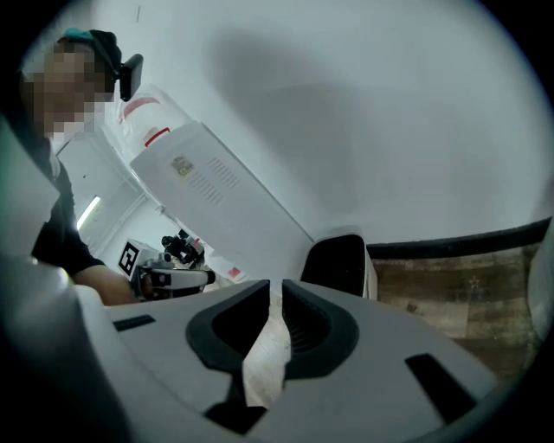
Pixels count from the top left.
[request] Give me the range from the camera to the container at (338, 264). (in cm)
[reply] approximately 42.8 centimeters
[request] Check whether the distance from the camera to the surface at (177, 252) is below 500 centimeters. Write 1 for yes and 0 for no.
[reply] 1
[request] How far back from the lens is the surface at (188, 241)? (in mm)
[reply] approximately 3424 millimeters
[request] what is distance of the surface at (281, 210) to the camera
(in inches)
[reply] approximately 20.5 inches
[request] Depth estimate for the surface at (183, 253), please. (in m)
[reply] approximately 2.956 meters
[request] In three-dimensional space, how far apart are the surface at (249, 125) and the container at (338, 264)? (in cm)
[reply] approximately 52.4 centimeters
